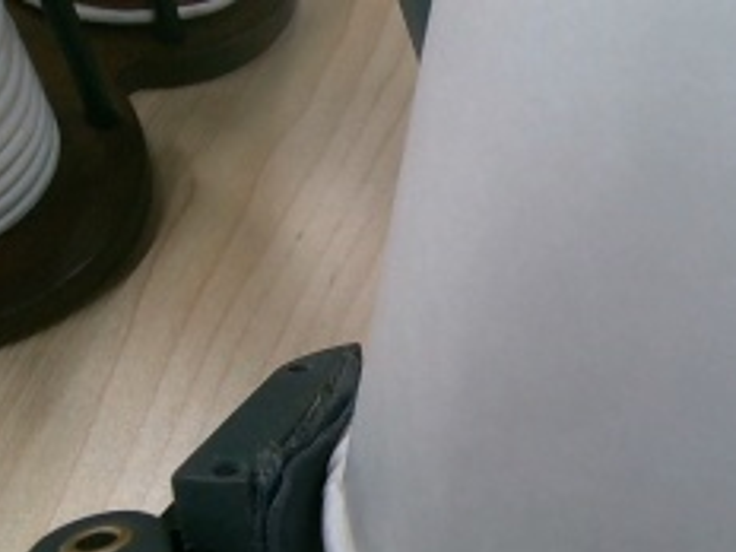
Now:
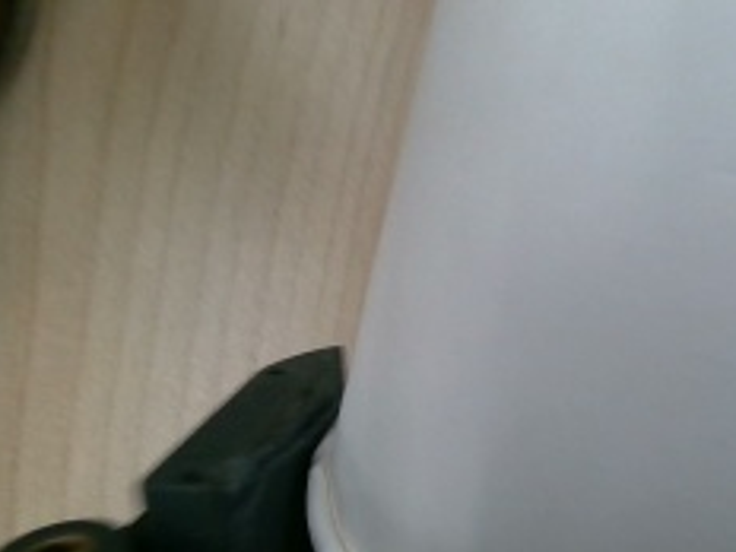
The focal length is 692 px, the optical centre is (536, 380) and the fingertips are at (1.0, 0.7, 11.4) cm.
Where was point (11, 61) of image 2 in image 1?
[121, 272]
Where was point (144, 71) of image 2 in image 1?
[217, 296]
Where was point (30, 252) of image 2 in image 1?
[89, 416]
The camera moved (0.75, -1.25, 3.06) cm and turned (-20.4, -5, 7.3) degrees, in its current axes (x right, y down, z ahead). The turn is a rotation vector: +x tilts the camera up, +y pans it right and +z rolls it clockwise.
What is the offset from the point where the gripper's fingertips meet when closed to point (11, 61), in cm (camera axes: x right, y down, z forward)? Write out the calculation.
In image 1: (121, 272)
Lens distortion: small
Without the rotation = (121, 272) rotated by (20.4, 5, -7.3) degrees = (132, 63)
Shift in x = 132 - 11 = 121 px
Pixels from centre = 132 - 536 = -404 px
Depth = (focal length * move right - pixels from centre * move ahead) / shift = (692 * 0.75 - (-404) * 3.06) / 121 = (519 - (-1236.24)) / 121 = 1755.24 / 121 = 14.5 cm
Right of the camera: about -11.1 cm
Down from the camera: about -6.8 cm
Offset = (right, down, depth) - fingertips = (-11.1, -6.8, 14.5) - (1.0, 0.7, 11.4) = (-12.1, -7.5, 3.1) cm
Between the fingers? no
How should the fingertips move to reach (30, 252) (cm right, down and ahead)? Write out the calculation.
In image 1: (89, 416)
Lens distortion: small
Without the rotation = (89, 416) rotated by (20.4, 5, -7.3) degrees = (151, 221)
Shift in x = 151 - 30 = 121 px
Pixels from centre = 151 - 536 = -385 px
Depth = (focal length * move right - pixels from centre * move ahead) / shift = (692 * 0.75 - (-385) * 3.06) / 121 = (519 - (-1178.1)) / 121 = 1697.1 / 121 = 14.0 cm
Right of the camera: about -10.4 cm
Down from the camera: about -2.6 cm
Offset = (right, down, depth) - fingertips = (-10.4, -2.6, 14.0) - (1.0, 0.7, 11.4) = (-11.4, -3.3, 2.6) cm
Between the fingers? no
